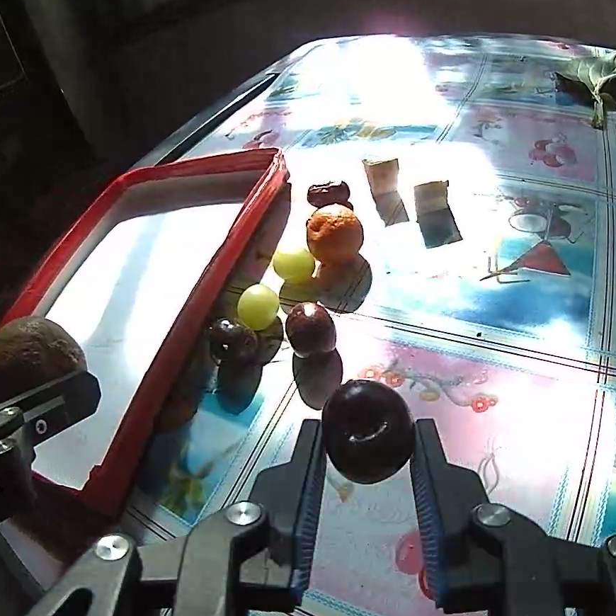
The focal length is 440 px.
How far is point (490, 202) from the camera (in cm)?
28.7
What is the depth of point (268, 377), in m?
0.227
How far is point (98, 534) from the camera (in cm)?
17.7
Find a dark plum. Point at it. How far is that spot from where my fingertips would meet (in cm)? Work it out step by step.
Where the fingertips would meet: at (368, 444), depth ≈ 12.9 cm
Dark plum: at (368, 442), depth ≈ 11.2 cm
Forward = object depth - fingertip depth = 11.2 - 12.9 = -1.7 cm
Right of the fingertips ≈ 0.0 cm
Down from the fingertips ≈ -0.5 cm
Distance = sqrt(forward^2 + right^2 + down^2) = sqrt((-1.7)^2 + 0.0^2 + (-0.5)^2) = 1.8 cm
